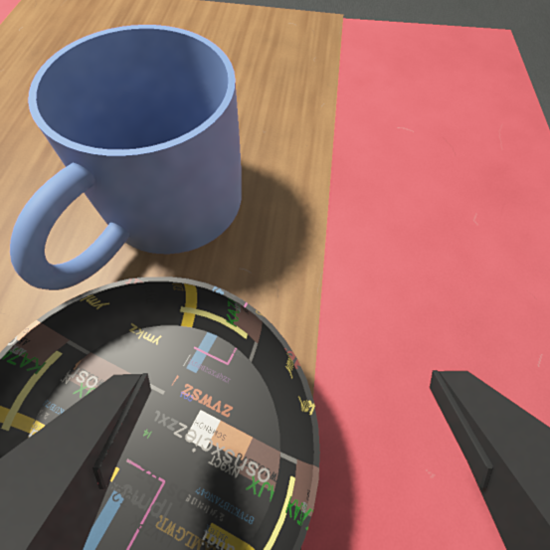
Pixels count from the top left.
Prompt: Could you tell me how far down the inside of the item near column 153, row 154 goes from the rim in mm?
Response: 62

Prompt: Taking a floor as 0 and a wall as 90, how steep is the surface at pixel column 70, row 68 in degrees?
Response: 90

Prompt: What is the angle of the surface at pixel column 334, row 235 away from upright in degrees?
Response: 90

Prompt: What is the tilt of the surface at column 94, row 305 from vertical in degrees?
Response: 14

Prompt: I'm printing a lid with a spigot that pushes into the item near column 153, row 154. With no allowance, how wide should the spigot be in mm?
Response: 69

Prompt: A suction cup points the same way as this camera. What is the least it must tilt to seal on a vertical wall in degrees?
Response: 63

